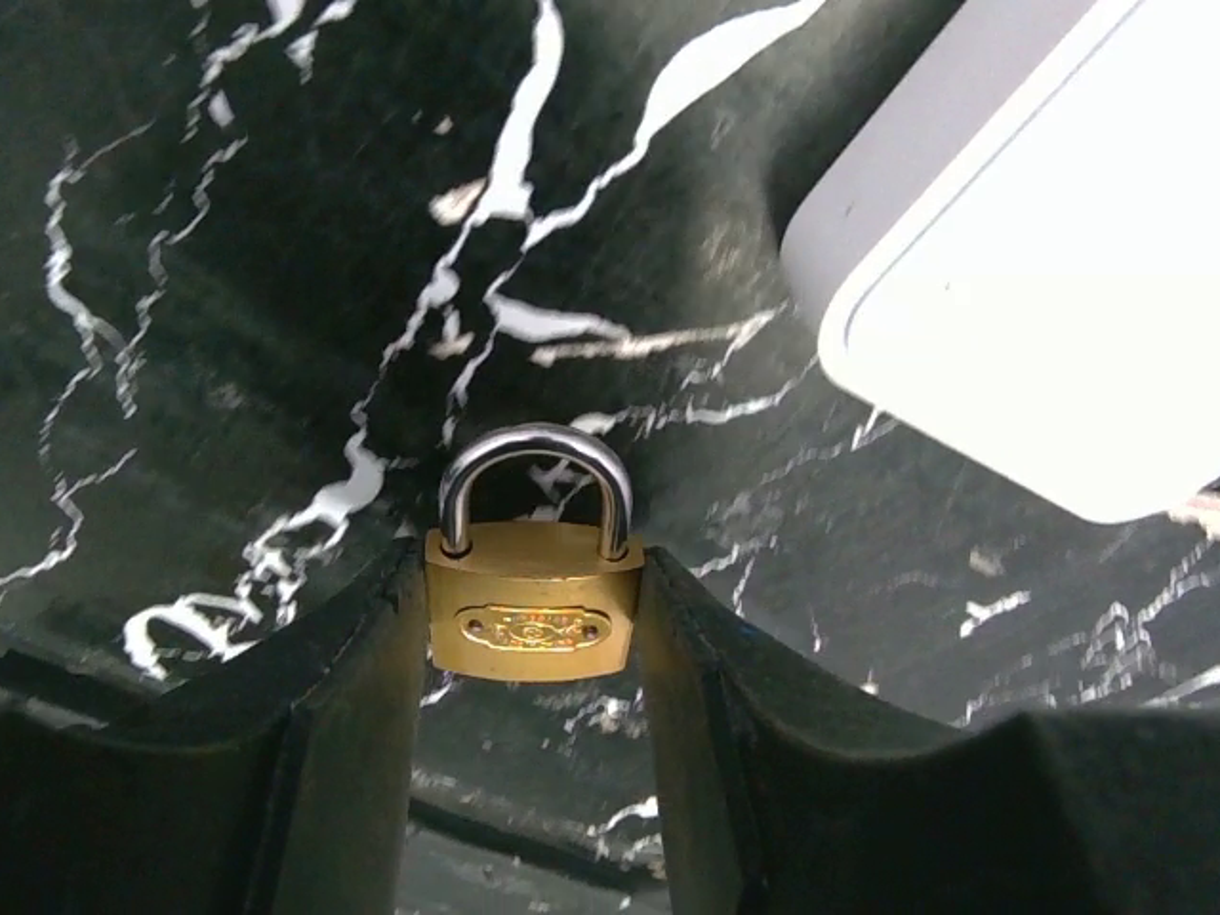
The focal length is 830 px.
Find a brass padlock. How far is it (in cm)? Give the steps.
Position in the image: (527, 580)
Endpoints: (426, 552), (643, 552)
Span in the image = 643 − 426 = 217 px
Real span ≈ 3.7 cm
Distance from the camera = focal length × real span / span in the image = 830 × 3.7 / 217 = 14.2 cm
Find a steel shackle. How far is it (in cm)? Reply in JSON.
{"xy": [549, 439], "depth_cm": 13.0}
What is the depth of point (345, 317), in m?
0.125
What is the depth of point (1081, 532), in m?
0.158
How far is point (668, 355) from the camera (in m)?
0.130
